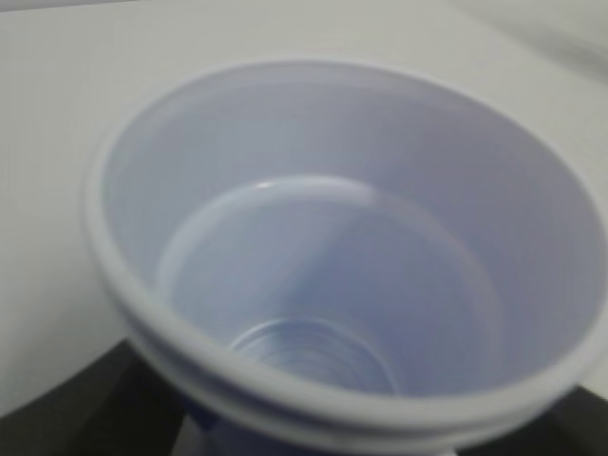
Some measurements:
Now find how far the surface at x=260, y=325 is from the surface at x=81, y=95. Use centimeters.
approx. 16.1 centimeters

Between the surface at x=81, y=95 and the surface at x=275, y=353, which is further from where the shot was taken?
the surface at x=81, y=95

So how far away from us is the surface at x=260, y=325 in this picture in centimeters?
approx. 14.2 centimeters

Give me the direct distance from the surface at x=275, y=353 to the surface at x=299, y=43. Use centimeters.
approx. 22.4 centimeters

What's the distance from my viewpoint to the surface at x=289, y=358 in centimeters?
approx. 13.8 centimeters

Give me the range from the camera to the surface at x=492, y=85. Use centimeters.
approx. 28.8 centimeters

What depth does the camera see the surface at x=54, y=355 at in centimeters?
approx. 13.4 centimeters

